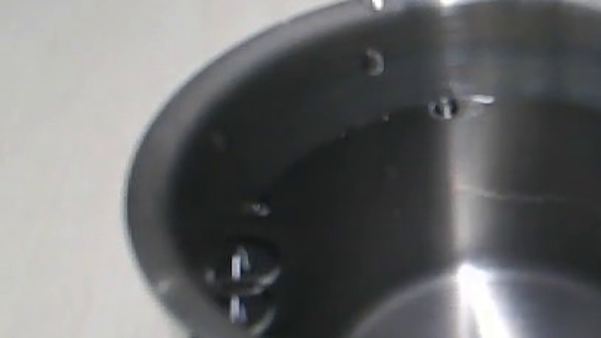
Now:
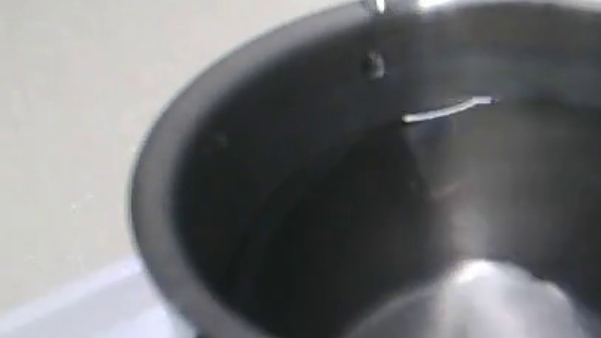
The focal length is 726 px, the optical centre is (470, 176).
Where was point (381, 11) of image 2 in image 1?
moved
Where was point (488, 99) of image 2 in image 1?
moved
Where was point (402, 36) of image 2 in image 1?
moved
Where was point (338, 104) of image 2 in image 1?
moved
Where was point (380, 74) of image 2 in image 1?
moved
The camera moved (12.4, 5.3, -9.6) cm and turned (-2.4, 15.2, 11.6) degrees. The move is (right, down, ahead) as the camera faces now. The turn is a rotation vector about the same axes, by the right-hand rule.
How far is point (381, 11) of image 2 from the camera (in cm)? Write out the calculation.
In image 1: it moved, so can't triangulate
Estimated depth ≈ 12.2 cm
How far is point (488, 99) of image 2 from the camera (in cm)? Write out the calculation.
In image 1: it moved, so can't triangulate
Estimated depth ≈ 13.4 cm
